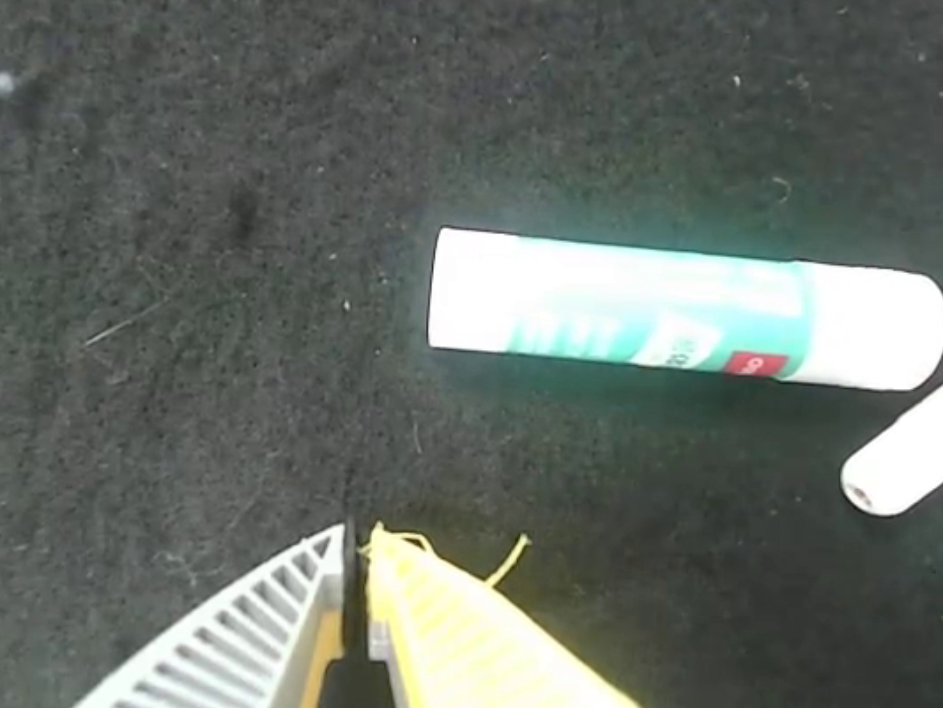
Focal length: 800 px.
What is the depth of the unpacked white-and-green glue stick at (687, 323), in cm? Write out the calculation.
Real size ≈ 1.7 cm
Edges: (683, 368), (694, 254)
Apparent size = √((694 − 683)² + (368 − 254)²) = 115 px
Distance = focal length × real size / apparent size = 800 × 1.7 / 115 = 11.8 cm
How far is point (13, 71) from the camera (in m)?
0.139
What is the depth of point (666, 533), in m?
0.131
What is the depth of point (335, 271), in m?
0.136
